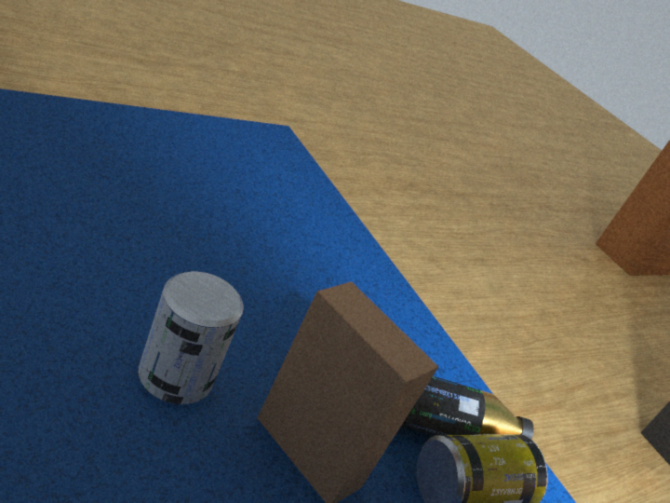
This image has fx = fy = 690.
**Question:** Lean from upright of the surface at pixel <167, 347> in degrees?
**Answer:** 0

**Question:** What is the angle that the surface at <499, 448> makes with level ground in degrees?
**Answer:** 3

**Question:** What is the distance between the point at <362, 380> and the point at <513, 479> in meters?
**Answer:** 0.20

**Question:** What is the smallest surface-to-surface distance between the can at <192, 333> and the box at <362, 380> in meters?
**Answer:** 0.05

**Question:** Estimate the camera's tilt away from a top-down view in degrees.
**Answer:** 59

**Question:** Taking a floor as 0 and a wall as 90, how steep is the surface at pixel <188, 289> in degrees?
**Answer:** 0

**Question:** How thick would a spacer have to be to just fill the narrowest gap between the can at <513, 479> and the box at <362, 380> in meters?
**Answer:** 0.06

